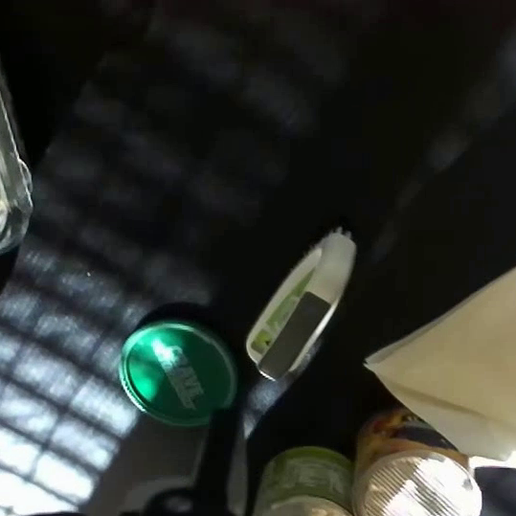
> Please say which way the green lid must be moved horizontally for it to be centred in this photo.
right
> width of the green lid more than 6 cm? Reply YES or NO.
YES.
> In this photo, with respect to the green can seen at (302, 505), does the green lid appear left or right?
left
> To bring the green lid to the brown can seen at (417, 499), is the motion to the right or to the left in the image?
right
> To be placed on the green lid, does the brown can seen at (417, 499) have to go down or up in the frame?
up
